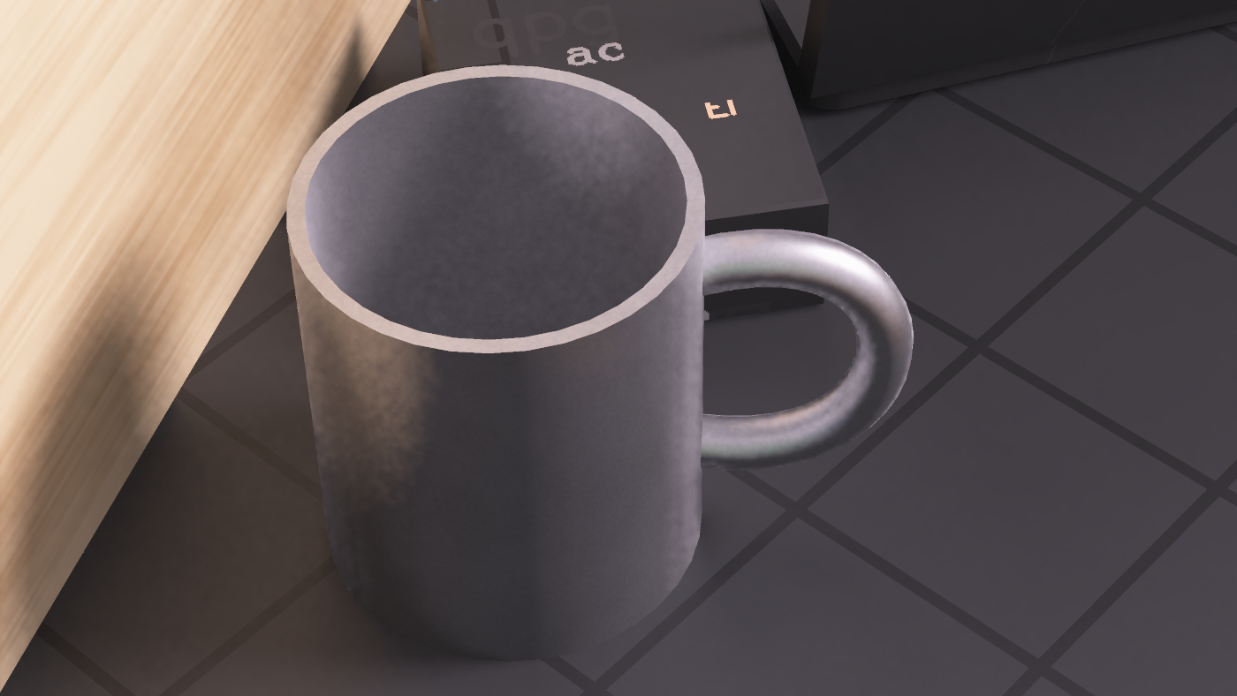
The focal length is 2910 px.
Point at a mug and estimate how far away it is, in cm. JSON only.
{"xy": [554, 429], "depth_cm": 47.6}
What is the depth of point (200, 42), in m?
0.537
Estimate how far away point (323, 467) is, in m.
0.513
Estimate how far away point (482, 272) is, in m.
0.541
